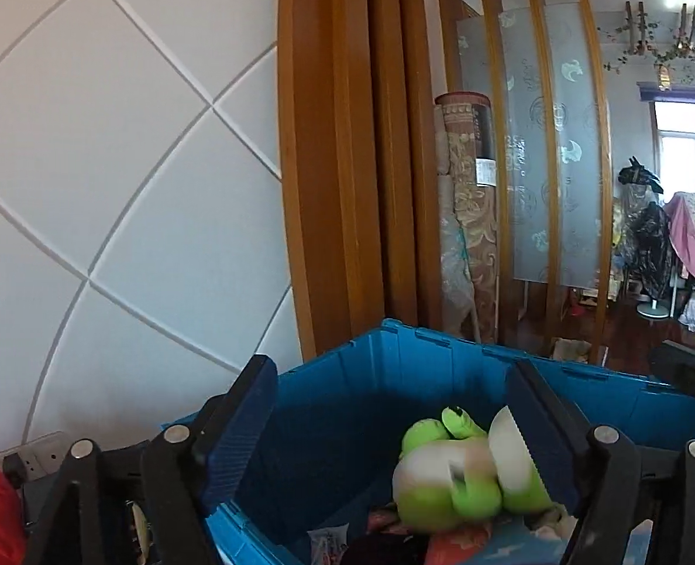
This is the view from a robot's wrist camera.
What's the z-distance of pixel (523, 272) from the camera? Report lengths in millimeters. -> Pixel (523, 272) sits about 1347 mm away.
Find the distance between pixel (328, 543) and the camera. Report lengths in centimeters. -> Estimated at 44.8 cm.
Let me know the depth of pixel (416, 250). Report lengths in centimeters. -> Approximately 99.4 cm.
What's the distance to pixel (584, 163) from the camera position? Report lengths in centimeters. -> Estimated at 105.6 cm.
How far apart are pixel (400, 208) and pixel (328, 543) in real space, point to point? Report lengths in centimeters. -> Around 74.6 cm, point to point.
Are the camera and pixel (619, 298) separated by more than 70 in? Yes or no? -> yes
